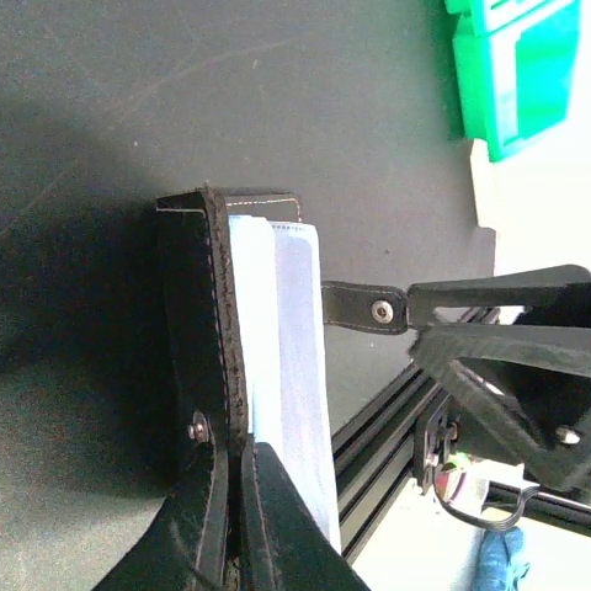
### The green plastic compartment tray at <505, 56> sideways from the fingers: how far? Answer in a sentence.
The sideways correction needed to align the end effector with the green plastic compartment tray at <505, 56> is 203 millimetres to the right.

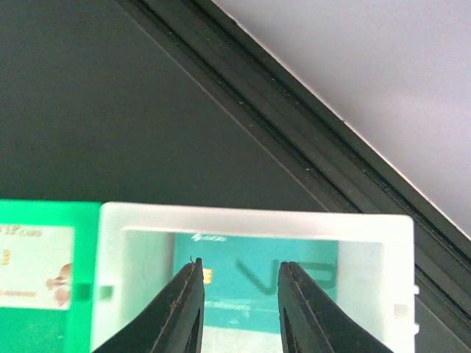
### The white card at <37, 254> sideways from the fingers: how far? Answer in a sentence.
The sideways correction needed to align the end effector with the white card at <37, 254> is 123 millimetres to the left.

